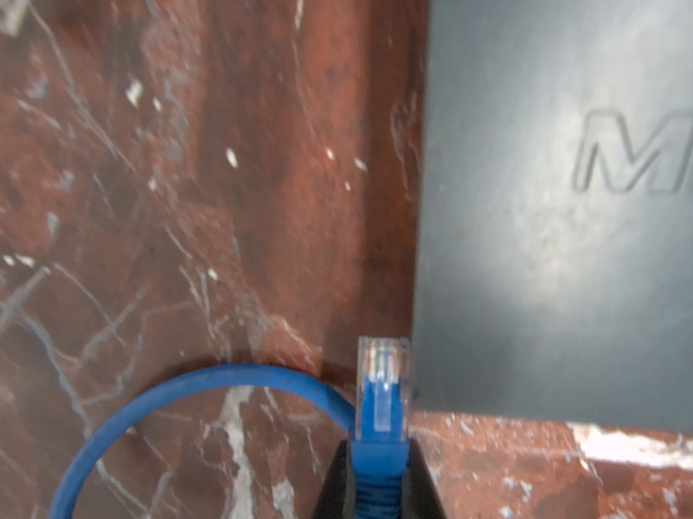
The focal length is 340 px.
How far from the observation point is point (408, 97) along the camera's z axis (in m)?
0.075

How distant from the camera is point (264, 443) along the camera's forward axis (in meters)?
0.117

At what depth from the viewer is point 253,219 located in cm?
9.2

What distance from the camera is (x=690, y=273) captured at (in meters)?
0.054

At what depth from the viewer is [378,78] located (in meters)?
0.075

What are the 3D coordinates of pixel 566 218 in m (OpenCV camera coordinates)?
(0.038, -0.007, 0.056)

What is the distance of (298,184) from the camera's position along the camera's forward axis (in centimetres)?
8.7

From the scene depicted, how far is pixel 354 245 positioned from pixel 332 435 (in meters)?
0.061

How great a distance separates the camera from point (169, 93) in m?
0.086

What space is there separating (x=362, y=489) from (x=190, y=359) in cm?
6.4

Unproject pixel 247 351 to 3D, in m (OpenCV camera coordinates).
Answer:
(-0.029, 0.026, 0.106)

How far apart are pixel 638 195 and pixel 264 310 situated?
0.292 feet

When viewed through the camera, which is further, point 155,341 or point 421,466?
point 155,341

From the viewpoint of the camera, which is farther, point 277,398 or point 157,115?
point 277,398

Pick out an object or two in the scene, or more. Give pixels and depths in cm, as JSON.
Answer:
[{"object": "dark grey slab", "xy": [634, 250], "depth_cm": 5.5}, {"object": "plug", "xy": [382, 382], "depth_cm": 7.4}]

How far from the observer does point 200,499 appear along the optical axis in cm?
13.1

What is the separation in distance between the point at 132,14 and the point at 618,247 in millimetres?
110
